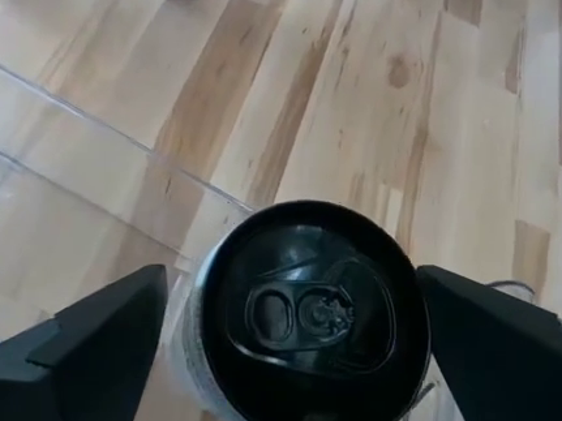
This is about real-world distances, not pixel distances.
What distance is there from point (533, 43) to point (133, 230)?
1.376 ft

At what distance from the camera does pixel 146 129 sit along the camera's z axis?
279 millimetres

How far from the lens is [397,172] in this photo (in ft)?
1.059

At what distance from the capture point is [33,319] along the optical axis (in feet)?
0.721

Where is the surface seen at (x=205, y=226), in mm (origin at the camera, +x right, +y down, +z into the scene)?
(-48, 10, 266)

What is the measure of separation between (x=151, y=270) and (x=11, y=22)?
277 mm

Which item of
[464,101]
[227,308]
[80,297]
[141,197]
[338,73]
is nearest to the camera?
[227,308]

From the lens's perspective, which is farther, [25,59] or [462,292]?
[25,59]

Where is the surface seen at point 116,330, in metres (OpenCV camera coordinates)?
(-0.030, 0.022, 0.075)

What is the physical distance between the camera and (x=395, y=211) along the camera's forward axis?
310mm

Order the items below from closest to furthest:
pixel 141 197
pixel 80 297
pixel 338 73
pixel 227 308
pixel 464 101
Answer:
pixel 227 308, pixel 80 297, pixel 141 197, pixel 338 73, pixel 464 101

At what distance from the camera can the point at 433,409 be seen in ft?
0.864

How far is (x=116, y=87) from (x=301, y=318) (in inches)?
9.58

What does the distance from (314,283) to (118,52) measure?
0.261m

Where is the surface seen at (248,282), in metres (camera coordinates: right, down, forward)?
(-0.008, 0.017, 0.103)

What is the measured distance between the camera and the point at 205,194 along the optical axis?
0.898 feet

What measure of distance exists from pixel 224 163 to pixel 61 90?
0.387 feet

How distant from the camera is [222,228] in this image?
269 millimetres

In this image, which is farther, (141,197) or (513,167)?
(513,167)

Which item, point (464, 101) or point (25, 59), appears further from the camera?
point (464, 101)

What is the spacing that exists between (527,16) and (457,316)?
0.465 meters

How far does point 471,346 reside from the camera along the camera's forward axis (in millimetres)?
86

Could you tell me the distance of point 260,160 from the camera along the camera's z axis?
0.964 feet
